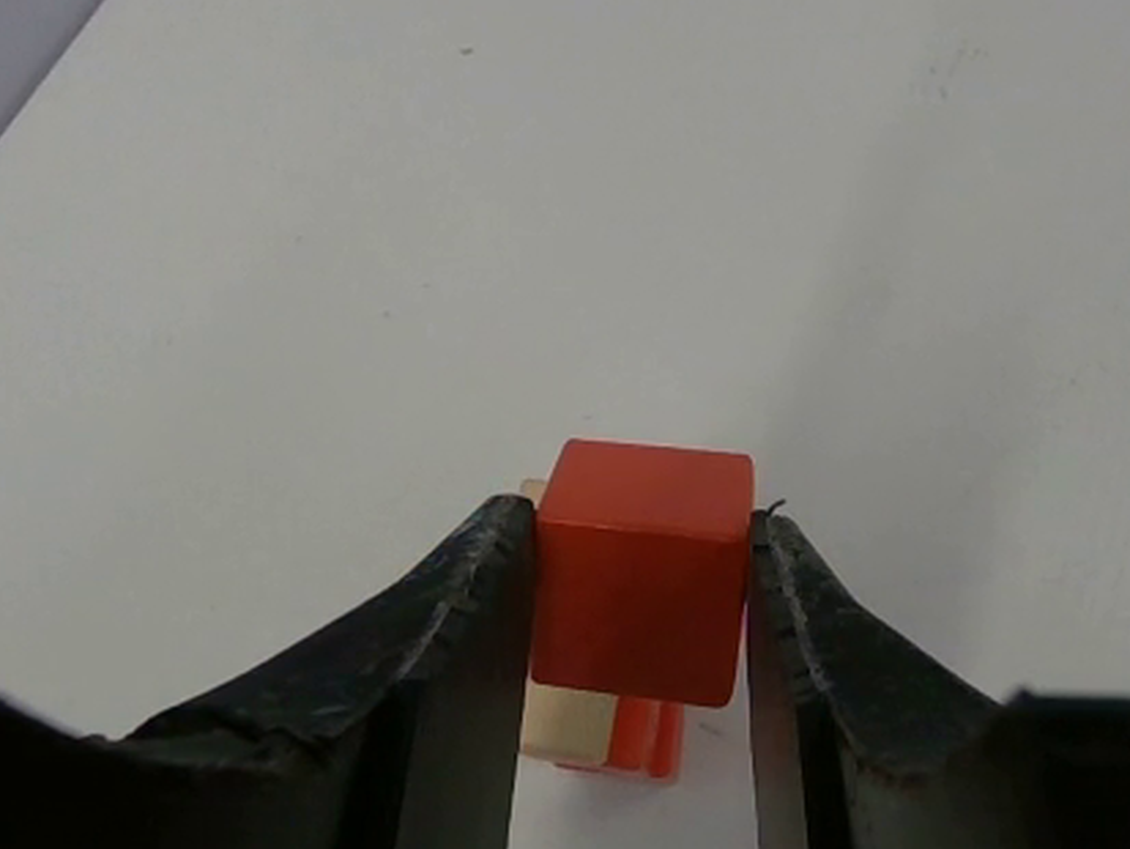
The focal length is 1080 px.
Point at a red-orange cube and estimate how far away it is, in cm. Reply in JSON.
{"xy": [644, 527], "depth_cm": 14.5}
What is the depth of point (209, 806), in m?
0.050
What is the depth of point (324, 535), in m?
0.324
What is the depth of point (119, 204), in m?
0.375
